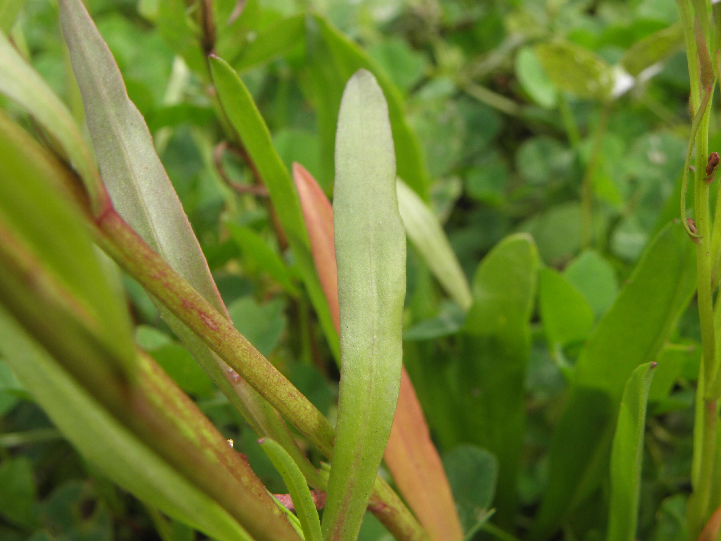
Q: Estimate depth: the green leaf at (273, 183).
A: ~12.2 centimetres
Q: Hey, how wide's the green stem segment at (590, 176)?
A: ~0.2 centimetres
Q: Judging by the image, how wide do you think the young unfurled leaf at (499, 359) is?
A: ~1.1 centimetres
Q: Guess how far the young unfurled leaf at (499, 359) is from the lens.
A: ~14.1 centimetres
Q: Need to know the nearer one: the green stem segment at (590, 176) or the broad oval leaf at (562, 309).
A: The broad oval leaf
